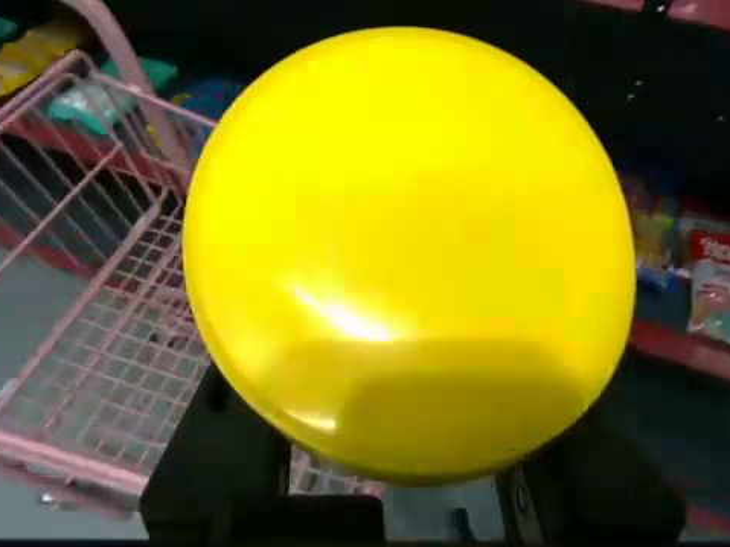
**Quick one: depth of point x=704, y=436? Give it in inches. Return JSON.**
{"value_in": 38.7}

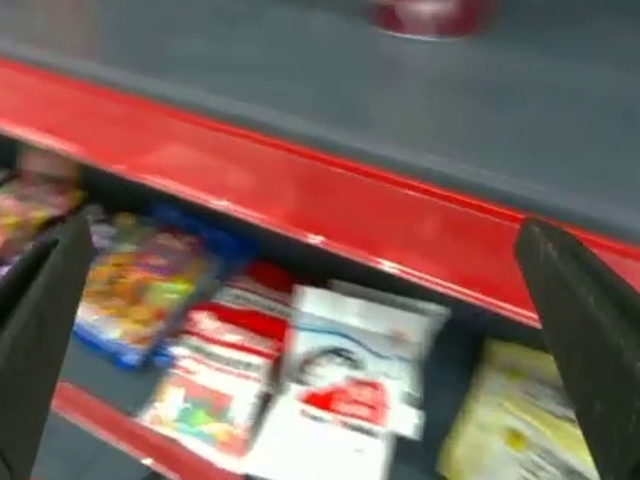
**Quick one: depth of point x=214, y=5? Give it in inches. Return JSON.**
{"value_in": 14.2}

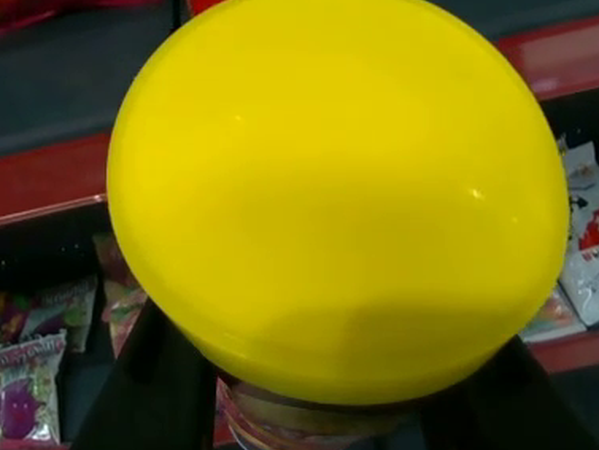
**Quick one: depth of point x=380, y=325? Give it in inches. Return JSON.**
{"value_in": 2.6}

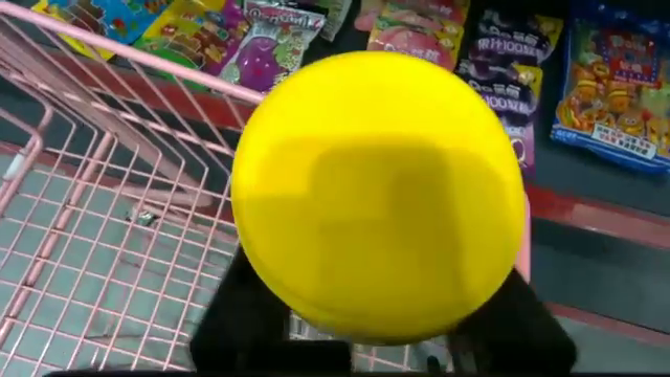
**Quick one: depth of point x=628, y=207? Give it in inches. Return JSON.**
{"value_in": 15.5}

